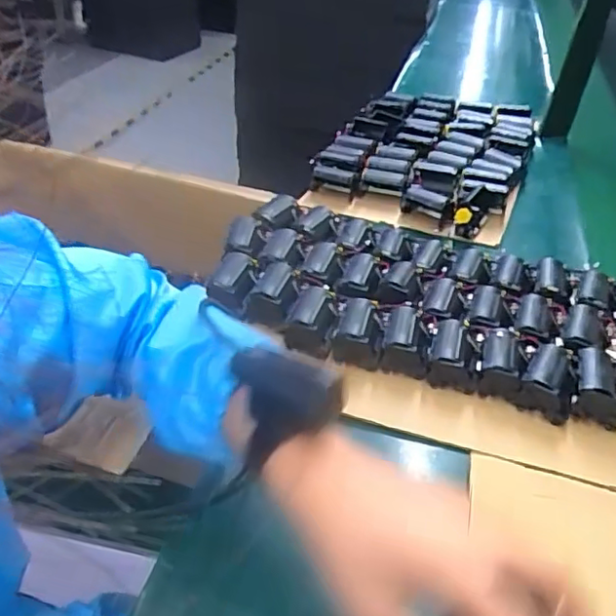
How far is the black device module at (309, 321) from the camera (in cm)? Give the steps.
Edge pixels: (322, 287), (302, 351)
True span ≈ 7.0 cm
Span in pixels = √((322 - 302)² + (351 - 287)²) = 67 px
Focal length ≈ 590 px
Depth = focal length × true span / span in pixels = 590 × 7.0 / 67 = 61.6 cm
